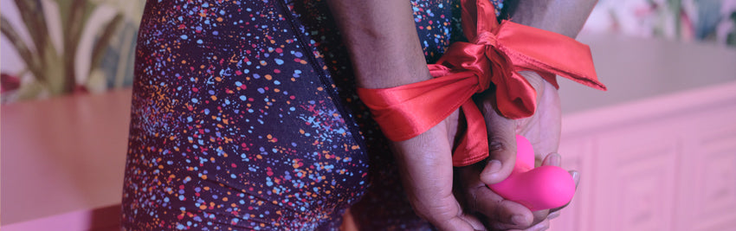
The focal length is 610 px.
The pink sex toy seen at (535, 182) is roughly 4.0 centimeters across.
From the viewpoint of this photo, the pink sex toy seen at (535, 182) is 55.9 centimeters away.
